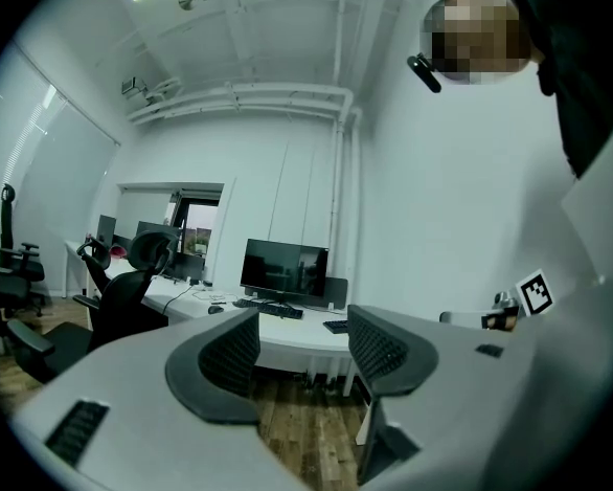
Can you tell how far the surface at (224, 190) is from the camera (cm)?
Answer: The depth is 142.8 centimetres.
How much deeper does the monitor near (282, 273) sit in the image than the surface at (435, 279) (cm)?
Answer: 44.2 centimetres farther.
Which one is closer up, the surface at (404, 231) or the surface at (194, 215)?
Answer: The surface at (404, 231).
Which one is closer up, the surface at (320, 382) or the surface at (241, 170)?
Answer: The surface at (320, 382).
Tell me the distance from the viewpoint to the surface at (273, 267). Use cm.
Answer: The camera is 112.9 centimetres from the surface at (273, 267).
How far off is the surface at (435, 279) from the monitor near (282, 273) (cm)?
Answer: ~94.7 centimetres
